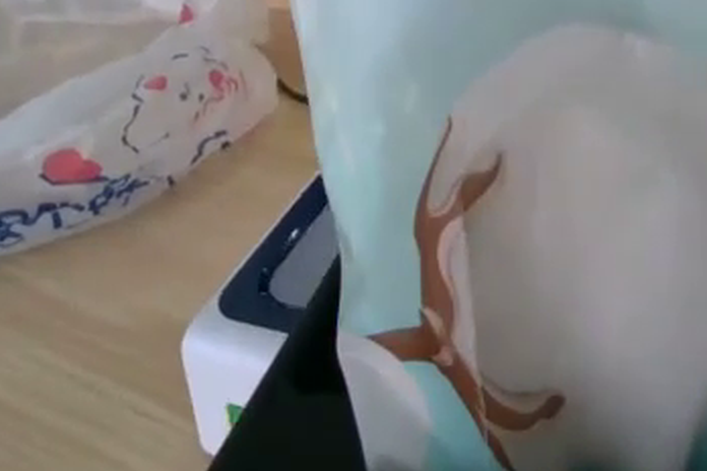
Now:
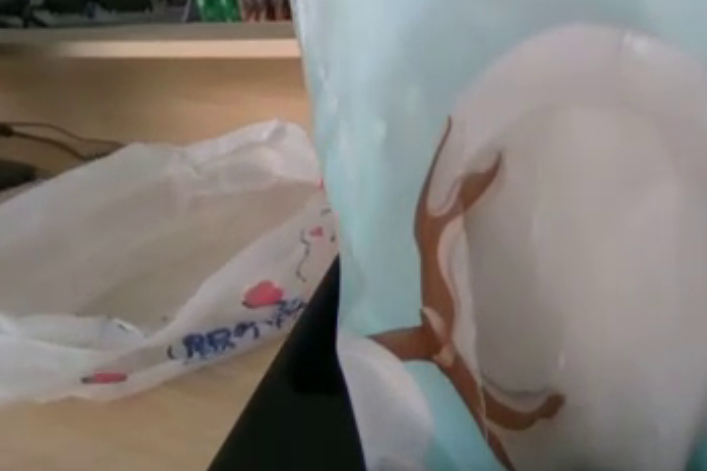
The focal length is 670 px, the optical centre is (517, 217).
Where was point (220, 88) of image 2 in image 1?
out of view
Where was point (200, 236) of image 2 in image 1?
[39, 78]
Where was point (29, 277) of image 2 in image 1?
out of view
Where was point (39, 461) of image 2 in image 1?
out of view
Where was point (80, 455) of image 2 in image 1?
out of view
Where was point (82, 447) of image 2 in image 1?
out of view
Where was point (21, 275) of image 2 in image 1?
out of view
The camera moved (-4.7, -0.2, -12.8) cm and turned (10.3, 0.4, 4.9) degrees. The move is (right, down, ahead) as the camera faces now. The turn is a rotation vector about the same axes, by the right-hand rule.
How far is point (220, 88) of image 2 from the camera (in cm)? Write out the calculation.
In image 1: out of view, so can't triangulate
Depth ≈ 83.3 cm
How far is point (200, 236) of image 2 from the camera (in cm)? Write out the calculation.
In image 1: (39, 78)
Lens distortion: small
Corrected for the turn = (39, 78) rotated by (-10.3, -0.4, -4.9) degrees = (34, 241)
Parallax in x = 34 − 200 = -166 px
Pixels from centre = 34 − 517 = -483 px
Depth = (focal length × move right − pixels from centre × move ahead) ÷ parallax = (670 × (-4.7) − (-483) × (-12.8)) ÷ (-166) = (-3149 − 6182.4) ÷ (-166) = -9331.4 ÷ (-166) = 56.2 cm
